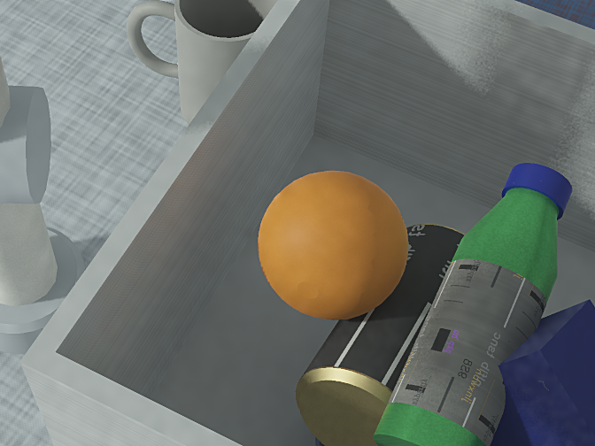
Operator: The point at (369, 371) — depth? Tell me briefly.
Robot: The camera is 17.7 inches from the point at (369, 371).
Operator: In three-dimensional space, how far apart are the point at (277, 188) and the point at (550, 303)? Tell me briefly.
Robot: Estimated: 7.5 inches.
Operator: Let me check the distance from the bottle located at (480, 319) to the point at (388, 355). Tell me briefly.
Robot: Around 2.2 inches, point to point.
Operator: What distance is there between the point at (222, 400) and the point at (524, 111)? Tell me briefly.
Robot: About 9.6 inches apart.
Operator: which one closer to camera, the point at (222, 400) or the bottle located at (480, 319)? Tell me briefly.
Robot: The bottle located at (480, 319) is closer to the camera.
Operator: From the camera's viewpoint, is the point at (459, 378) closer in than the point at (550, 303)? Reply YES or NO.
Robot: YES
